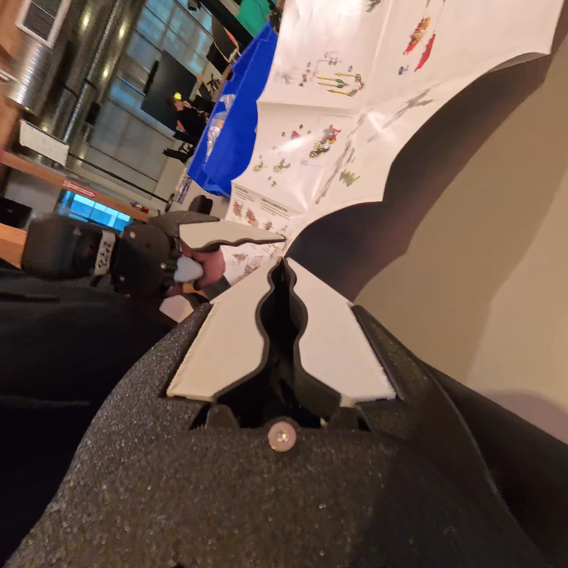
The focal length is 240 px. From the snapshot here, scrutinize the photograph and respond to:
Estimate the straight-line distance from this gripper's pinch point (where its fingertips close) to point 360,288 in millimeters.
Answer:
96

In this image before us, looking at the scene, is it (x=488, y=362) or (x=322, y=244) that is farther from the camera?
(x=322, y=244)

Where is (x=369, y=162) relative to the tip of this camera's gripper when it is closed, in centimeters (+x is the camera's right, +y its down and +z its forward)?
(6.6, -8.0, 3.3)

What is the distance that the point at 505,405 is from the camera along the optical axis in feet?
0.407

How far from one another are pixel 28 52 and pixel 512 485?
549.6cm

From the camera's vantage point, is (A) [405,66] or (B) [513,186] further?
(A) [405,66]

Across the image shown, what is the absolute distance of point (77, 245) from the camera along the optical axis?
0.163 metres

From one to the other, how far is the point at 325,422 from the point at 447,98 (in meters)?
0.206

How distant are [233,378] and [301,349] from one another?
23 millimetres

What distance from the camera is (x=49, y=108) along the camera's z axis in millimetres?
4806

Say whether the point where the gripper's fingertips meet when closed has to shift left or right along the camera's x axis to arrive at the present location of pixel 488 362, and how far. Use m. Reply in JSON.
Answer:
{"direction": "right", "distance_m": 0.115}

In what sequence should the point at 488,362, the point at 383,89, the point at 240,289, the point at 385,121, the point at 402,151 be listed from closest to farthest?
the point at 240,289, the point at 488,362, the point at 385,121, the point at 402,151, the point at 383,89

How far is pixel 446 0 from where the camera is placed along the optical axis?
0.206 m

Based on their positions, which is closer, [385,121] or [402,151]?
[385,121]

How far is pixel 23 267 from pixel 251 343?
0.174 m

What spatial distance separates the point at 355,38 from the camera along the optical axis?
0.282m

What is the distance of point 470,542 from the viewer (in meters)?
0.038

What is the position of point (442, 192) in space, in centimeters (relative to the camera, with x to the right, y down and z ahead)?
(12.4, -7.1, 18.6)

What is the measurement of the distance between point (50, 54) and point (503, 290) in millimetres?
5471

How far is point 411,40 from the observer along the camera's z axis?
0.754 ft

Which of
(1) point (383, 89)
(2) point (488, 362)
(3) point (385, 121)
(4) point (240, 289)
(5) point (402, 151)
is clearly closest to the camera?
(4) point (240, 289)

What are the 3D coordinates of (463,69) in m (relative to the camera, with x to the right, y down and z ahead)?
(0.138, -0.165, 0.184)

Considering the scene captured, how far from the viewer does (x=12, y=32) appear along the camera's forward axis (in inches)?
132.92

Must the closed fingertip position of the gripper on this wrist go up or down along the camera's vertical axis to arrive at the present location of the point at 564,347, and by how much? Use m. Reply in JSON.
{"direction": "down", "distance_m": 0.045}

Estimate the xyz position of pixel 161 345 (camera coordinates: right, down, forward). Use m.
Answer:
(-0.040, 0.020, 0.077)

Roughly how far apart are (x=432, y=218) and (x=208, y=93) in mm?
5162

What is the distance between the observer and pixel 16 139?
4.127 metres
